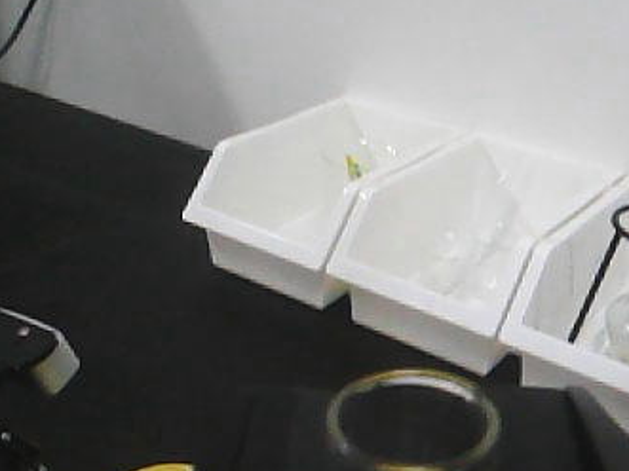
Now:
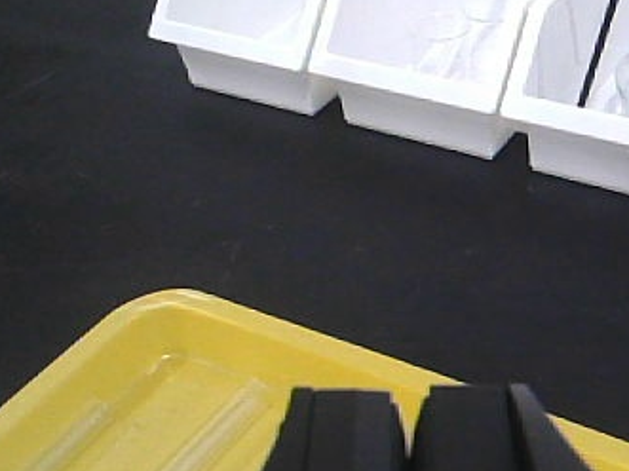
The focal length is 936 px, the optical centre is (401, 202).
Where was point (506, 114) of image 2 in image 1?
[504, 340]
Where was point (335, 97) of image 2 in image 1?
[345, 296]
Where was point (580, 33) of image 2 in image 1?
[577, 274]
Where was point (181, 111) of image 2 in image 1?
[198, 288]
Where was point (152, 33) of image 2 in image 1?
[186, 215]
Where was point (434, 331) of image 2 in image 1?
out of view
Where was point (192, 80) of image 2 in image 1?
[213, 260]
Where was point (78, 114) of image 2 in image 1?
[102, 279]
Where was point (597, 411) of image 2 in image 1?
out of view
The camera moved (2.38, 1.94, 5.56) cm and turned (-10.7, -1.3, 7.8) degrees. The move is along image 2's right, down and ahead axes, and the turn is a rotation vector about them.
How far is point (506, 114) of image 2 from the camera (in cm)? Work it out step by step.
Match in image 1: (504, 340)
Lens distortion: small
With the camera's turn undone = (504, 340) rotated by (10.7, 1.3, -7.8) degrees = (530, 148)
Shift in y = 148 - 114 = 34 px
Pixels from centre = 148 - 202 = -54 px
Depth = (focal length * move down - pixels from centre * move ahead) / shift = (936 * 1.94 - (-54) * 5.56) / 34 = (1815.84 - (-300.24)) / 34 = 2116.08 / 34 = 62.2 cm
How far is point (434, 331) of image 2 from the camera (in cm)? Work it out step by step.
Match in image 1: out of view, so can't triangulate
Depth: about 52.7 cm
